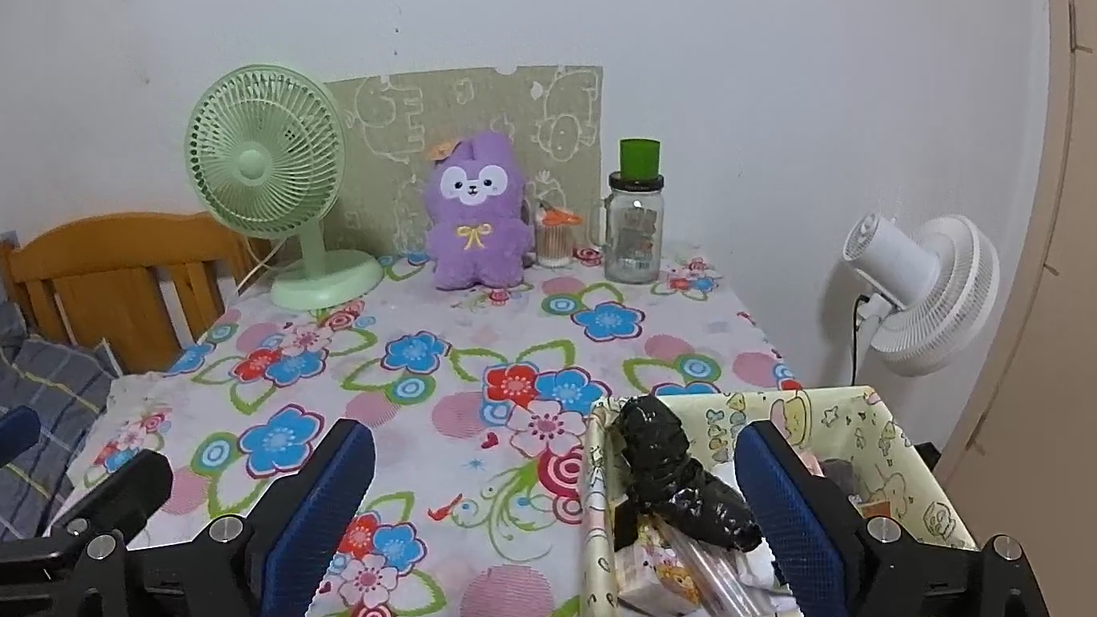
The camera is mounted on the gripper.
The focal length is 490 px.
If someone who confuses left with right were asked to point at the object on the left here, which would they point at, the purple plush toy or the white fan?
the white fan
For an arm entering from the right edge of the camera's view, which of the white fan or the purple plush toy is first in line?
the white fan
